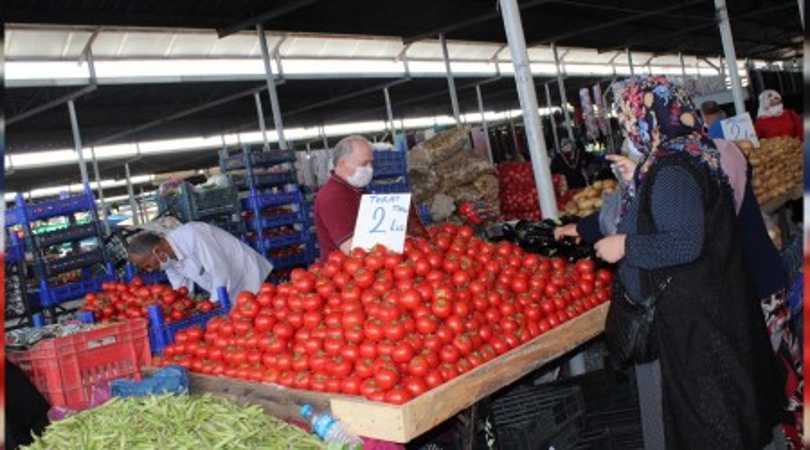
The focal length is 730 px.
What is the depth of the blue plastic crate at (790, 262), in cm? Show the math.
Edges: (792, 237), (792, 284)
Actual span ≈ 23.9 cm
Span in the image = 284 - 237 = 47 px
Depth = focal length · actual span / span in the image = 730 · 23.9 / 47 = 371.2 cm
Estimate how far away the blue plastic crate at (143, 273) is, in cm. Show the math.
Edges: (124, 271), (168, 281)
Actual span ≈ 40.4 cm
Span in the image = √((168 - 124)² + (281 - 271)²) = 45 px
Depth = focal length · actual span / span in the image = 730 · 40.4 / 45 = 655.4 cm
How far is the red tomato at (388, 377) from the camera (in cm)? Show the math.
Edges: (387, 363), (387, 390)
Actual span ≈ 9.9 cm
Span in the image = 390 - 363 = 27 px
Depth = focal length · actual span / span in the image = 730 · 9.9 / 27 = 267.7 cm
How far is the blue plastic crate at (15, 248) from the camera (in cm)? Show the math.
Edges: (14, 232), (15, 263)
Actual span ≈ 27.2 cm
Span in the image = √((15 - 14)² + (263 - 232)²) = 31 px
Depth = focal length · actual span / span in the image = 730 · 27.2 / 31 = 640.5 cm
